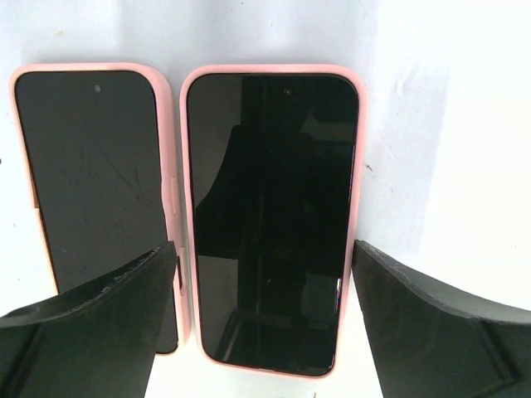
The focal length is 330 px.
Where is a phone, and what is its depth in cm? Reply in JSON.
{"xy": [271, 133], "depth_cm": 12.6}
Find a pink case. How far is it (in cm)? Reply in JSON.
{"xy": [333, 70], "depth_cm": 11.7}
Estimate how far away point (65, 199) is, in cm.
15.3
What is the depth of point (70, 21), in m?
0.13
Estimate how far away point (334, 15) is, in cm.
11.8
